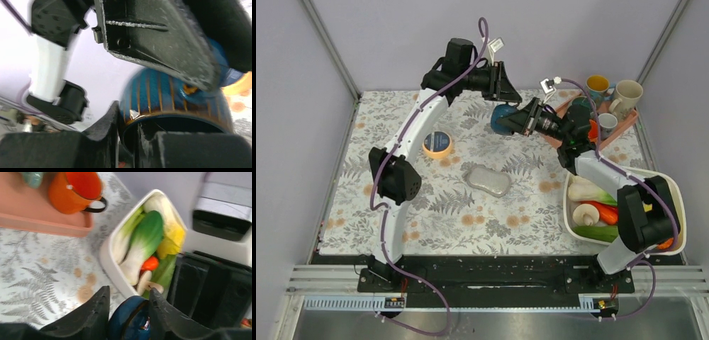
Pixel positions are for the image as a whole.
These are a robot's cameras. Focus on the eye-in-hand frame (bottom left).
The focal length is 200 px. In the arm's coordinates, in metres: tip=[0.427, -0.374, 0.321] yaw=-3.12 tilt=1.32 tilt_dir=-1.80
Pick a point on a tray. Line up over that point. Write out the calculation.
Tray: pixel (1, 210)
Where the gripper would land: (11, 316)
Offset right in the picture: about -0.057 m
Offset up in the picture: about 0.182 m
Picture right, in the arm's axes = (cos(yaw), sin(yaw)) = (cos(-3.12), sin(-3.12)) = (-1.000, -0.022)
Picture up, in the arm's axes = (-sin(yaw), cos(yaw)) = (0.022, -1.000)
Move = offset right * picture right + offset up * picture up = -0.057 * (-1.000, -0.022) + 0.182 * (0.022, -1.000) = (0.061, -0.181) m
Goal = tip + move = (0.427, -0.374) + (0.061, -0.181) = (0.488, -0.555) m
Distance to move = sqrt(0.061^2 + (-0.181)^2) = 0.191 m
Lined up before the move (within 0.02 m)? 0.191 >= 0.02, so no
